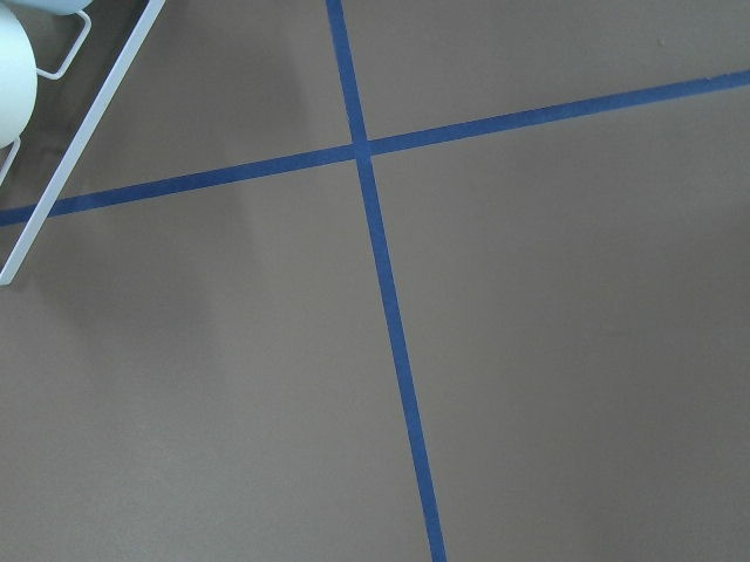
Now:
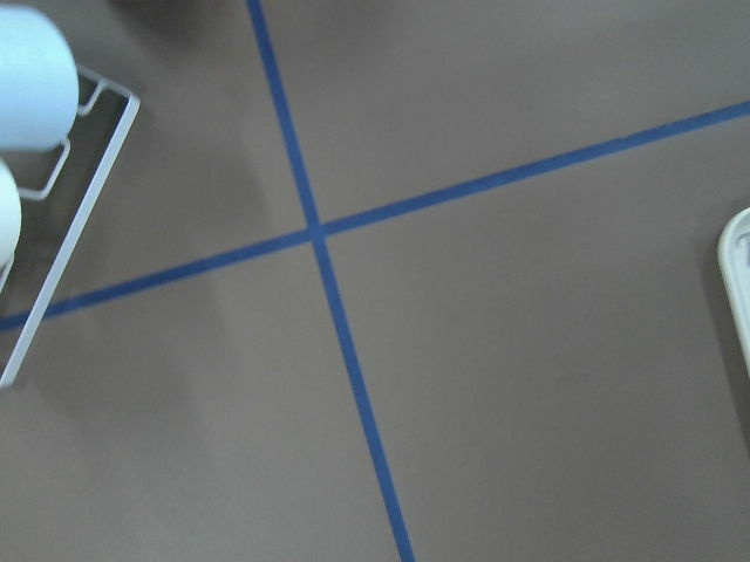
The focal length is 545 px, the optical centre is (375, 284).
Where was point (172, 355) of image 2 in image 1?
[191, 270]
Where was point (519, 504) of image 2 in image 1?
[550, 461]
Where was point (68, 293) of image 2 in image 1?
[79, 190]
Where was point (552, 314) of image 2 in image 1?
[609, 264]
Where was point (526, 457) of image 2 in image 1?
[563, 413]
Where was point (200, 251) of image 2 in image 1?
[231, 157]
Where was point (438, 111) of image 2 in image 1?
[511, 26]
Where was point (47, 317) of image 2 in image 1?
[53, 215]
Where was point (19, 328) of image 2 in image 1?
[21, 224]
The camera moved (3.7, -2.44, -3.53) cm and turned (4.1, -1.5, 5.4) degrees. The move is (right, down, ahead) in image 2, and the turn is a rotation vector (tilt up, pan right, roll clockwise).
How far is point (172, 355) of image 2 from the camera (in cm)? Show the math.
Same point in image 1: (191, 270)
Lens distortion: small
Corrected for the turn = (191, 270) rotated by (-4.1, 1.5, -5.4) degrees = (208, 326)
Disparity in x = 208 - 172 = 36 px
Pixels from centre = 208 - 375 = -167 px
Depth = (focal length * move right - pixels from centre * move ahead) / disparity = (545 * 3.7 - (-167) * (-3.53)) / 36 = (2016.5 - 589.51) / 36 = 1426.99 / 36 = 39.6 cm
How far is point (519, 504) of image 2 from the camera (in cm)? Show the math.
Same point in image 1: (550, 461)
Lens distortion: small
Corrected for the turn = (550, 461) rotated by (-4.1, 1.5, -5.4) degrees = (589, 488)
Disparity in x = 589 - 519 = 70 px
Pixels from centre = 589 - 375 = 214 px
Depth = (focal length * move right - pixels from centre * move ahead) / disparity = (545 * 3.7 - 214 * (-3.53)) / 70 = (2016.5 - (-755.42)) / 70 = 2771.92 / 70 = 39.6 cm
